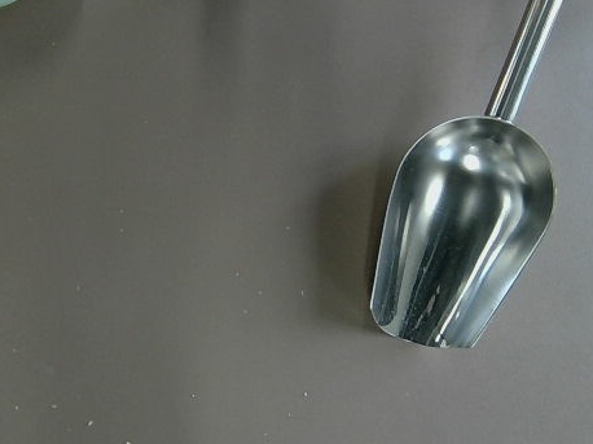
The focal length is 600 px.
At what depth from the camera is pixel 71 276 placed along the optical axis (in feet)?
1.230

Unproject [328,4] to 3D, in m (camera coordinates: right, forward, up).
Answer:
(0.021, 0.392, 0.145)

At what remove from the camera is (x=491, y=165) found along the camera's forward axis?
0.370 m

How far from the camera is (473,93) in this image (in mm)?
398

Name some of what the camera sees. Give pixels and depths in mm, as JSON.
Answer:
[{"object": "metal scoop", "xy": [464, 236], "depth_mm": 373}]

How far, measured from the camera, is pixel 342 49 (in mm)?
392

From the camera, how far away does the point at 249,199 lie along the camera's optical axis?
1.263 ft

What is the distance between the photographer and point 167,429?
14.88 inches

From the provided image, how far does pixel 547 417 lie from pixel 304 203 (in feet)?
0.690

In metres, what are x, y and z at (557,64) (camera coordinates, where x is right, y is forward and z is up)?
(0.177, 0.402, 0.107)

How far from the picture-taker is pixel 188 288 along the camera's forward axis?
1.249 feet

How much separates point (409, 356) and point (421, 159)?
0.128m

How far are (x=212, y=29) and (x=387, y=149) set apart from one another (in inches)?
5.47

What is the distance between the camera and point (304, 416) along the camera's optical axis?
1.263ft

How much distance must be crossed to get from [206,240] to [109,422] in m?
0.127
